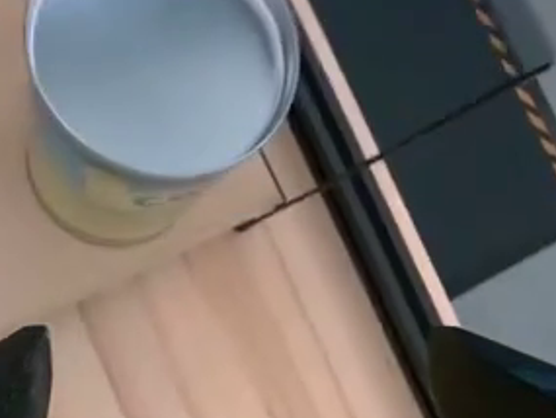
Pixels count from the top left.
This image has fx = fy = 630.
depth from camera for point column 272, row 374 The depth is 0.293 m.
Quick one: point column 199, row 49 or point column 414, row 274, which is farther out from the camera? That would be point column 414, row 274.
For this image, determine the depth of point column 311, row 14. Close to 0.330 m.
